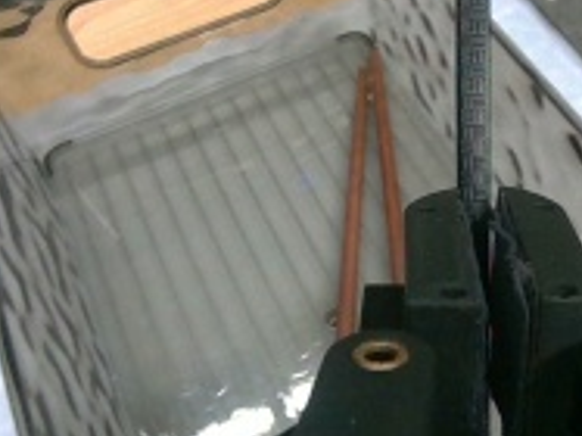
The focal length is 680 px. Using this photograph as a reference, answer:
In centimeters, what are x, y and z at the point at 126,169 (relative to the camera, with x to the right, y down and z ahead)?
(-6.4, -1.9, 28.9)

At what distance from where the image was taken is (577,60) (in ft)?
0.932

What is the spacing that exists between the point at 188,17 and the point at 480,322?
29.6 centimetres

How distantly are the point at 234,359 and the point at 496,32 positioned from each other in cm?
13.7

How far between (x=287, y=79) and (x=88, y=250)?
0.108 meters

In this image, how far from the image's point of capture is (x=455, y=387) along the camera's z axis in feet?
0.247

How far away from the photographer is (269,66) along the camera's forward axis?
308 mm

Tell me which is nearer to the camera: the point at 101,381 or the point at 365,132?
the point at 101,381

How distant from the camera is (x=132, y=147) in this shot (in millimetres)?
295

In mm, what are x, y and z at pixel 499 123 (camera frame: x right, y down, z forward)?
(70, -32, 219)

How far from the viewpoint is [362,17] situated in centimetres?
30.2

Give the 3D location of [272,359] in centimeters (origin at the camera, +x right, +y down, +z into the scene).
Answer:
(-0.5, 4.8, 23.4)

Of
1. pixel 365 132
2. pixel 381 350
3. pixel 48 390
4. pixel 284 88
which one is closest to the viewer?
pixel 381 350

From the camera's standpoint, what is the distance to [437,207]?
96mm

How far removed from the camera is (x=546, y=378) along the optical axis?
2.92 inches

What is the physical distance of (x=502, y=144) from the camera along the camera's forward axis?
22.2cm

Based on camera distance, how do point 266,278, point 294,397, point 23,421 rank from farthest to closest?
point 266,278
point 294,397
point 23,421

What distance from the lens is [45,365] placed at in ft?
0.606

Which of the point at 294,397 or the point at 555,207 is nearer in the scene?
the point at 555,207

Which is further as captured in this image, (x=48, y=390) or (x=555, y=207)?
(x=48, y=390)

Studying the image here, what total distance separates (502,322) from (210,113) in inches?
9.07

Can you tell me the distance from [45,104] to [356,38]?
5.17 inches
